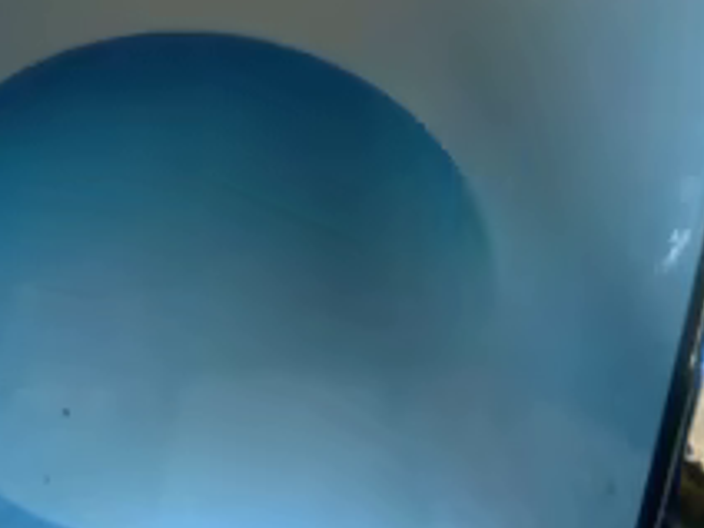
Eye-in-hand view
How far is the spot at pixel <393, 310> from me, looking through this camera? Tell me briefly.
The spot at pixel <393, 310> appears at a camera distance of 80 mm.
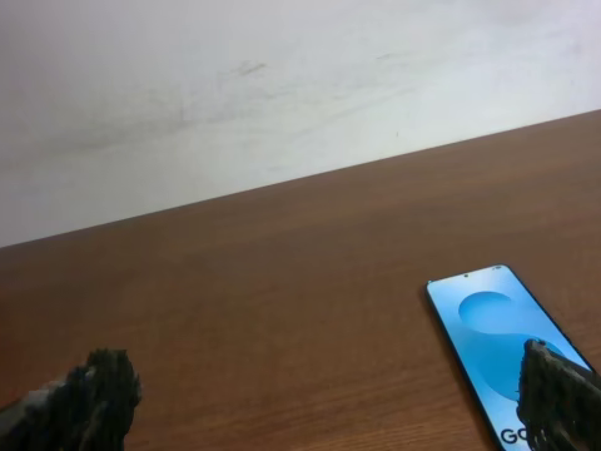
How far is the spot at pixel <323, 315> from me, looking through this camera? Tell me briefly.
The spot at pixel <323, 315> appears at a camera distance of 358 mm.
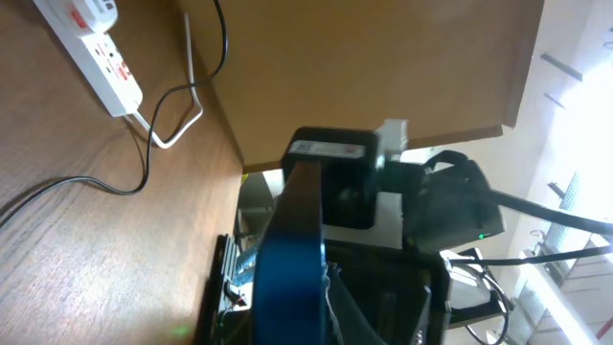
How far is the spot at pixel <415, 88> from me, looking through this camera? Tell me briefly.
The spot at pixel <415, 88> appears at a camera distance of 823 mm.
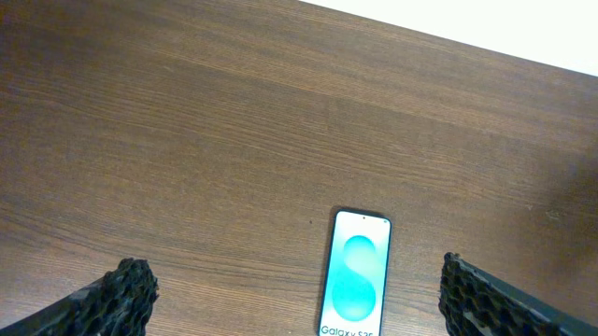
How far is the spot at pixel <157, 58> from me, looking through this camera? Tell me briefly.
The spot at pixel <157, 58> appears at a camera distance of 420 mm.
